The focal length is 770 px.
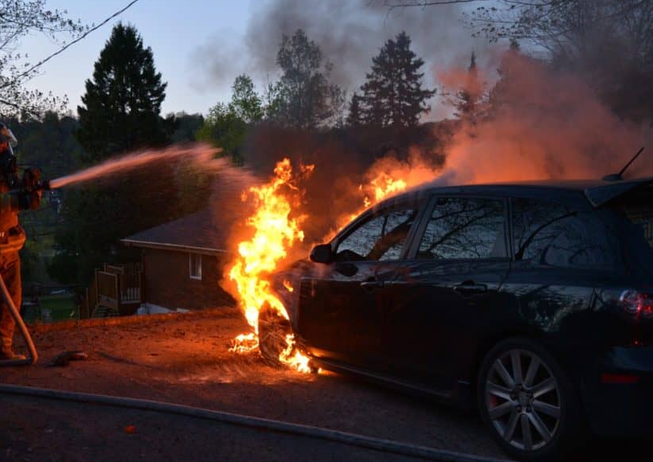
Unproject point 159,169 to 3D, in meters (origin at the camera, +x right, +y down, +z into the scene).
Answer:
(-8.59, -3.18, 39.70)

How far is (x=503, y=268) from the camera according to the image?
16.0ft

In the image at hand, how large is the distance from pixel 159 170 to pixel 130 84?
7874mm

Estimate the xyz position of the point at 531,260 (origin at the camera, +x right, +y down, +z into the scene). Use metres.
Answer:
(1.27, 0.18, 4.77)

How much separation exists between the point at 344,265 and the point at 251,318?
7.17 ft

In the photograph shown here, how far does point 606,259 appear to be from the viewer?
14.1 feet

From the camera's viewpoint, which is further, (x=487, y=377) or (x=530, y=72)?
(x=530, y=72)

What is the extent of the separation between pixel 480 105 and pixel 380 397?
6.88 meters

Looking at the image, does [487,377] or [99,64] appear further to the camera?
[99,64]

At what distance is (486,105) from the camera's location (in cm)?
1159

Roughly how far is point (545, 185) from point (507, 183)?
40 centimetres

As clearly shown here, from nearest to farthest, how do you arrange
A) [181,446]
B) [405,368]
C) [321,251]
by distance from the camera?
1. [181,446]
2. [405,368]
3. [321,251]

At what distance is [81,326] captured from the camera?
9231 millimetres

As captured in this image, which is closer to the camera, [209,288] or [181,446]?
[181,446]

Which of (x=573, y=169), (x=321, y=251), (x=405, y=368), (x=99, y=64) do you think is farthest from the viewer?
(x=99, y=64)

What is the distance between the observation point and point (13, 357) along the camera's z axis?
7.02m

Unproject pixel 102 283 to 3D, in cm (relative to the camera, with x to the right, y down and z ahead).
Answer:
(-973, 230, 3339)

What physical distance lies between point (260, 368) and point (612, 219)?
379 centimetres

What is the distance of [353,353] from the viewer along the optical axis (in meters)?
6.07

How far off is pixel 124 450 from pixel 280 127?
95.1ft

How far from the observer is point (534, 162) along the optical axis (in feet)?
33.6

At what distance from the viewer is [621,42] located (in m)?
10.4

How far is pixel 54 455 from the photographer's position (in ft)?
14.1
